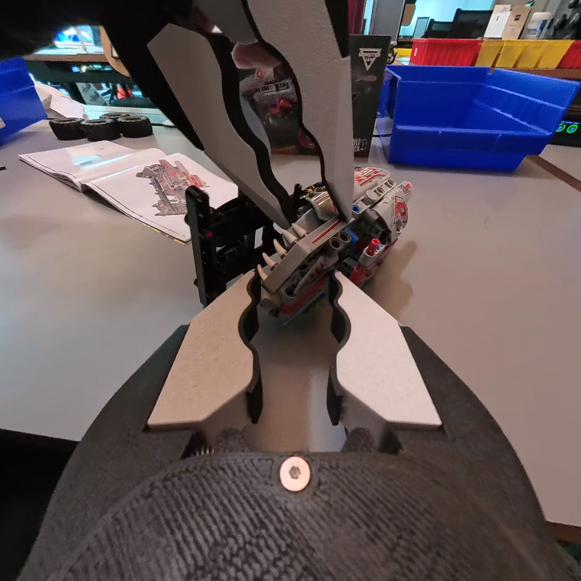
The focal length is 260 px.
<question>Quick one: depth of pixel x=13, y=87? (in centimeters) Return JSON.</question>
<answer>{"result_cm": 46.1}</answer>
<question>What distance is pixel x=198, y=134 from the camera at? (in centimeters) Return JSON.</question>
<answer>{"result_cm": 12.0}</answer>
<question>Estimate the distance from the camera to pixel x=214, y=292. (in centimeters) Return JSON.</question>
<answer>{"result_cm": 15.4}</answer>
<question>How far from pixel x=386, y=138 is pixel x=180, y=442? (in centimeters) Return JSON.</question>
<answer>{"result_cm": 49.3}</answer>
<question>If I'm looking through this camera, how far away is pixel x=108, y=103? (in centimeters) Return JSON.</question>
<answer>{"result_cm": 230.0}</answer>
<question>farther from camera: pixel x=180, y=442 than pixel x=33, y=441? Return JSON.</question>
<answer>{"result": false}</answer>
